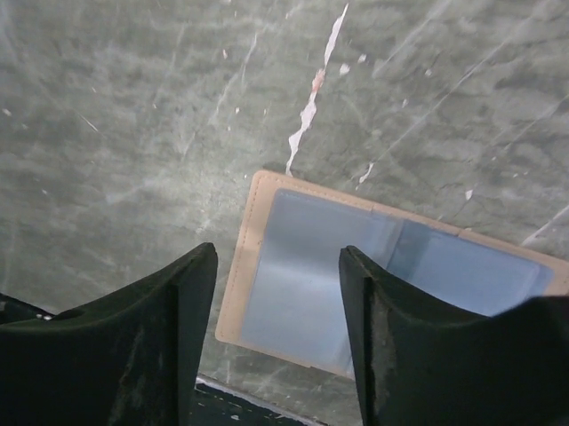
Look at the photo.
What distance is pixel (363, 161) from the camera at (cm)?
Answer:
16.4
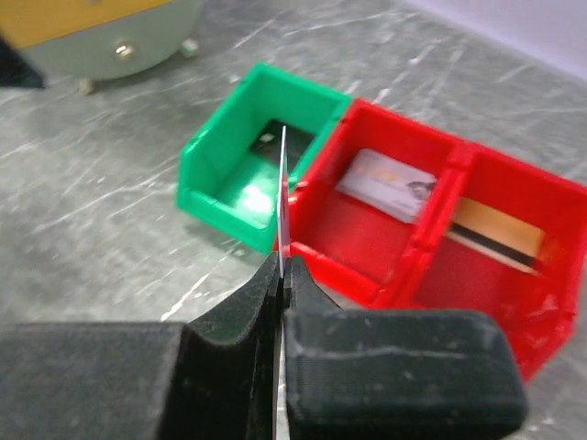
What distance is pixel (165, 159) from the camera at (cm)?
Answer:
45.0
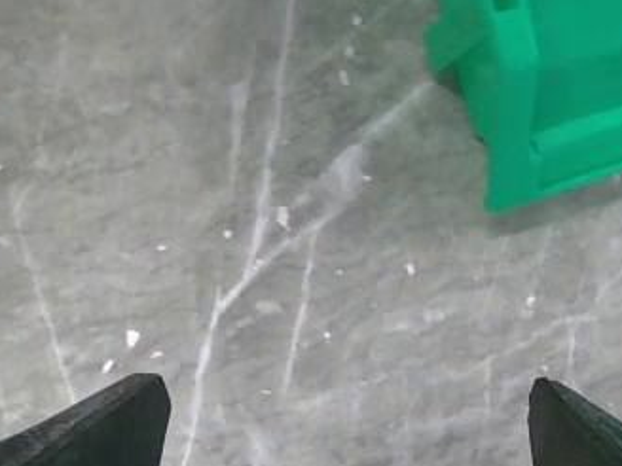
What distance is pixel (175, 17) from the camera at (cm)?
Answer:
25.9
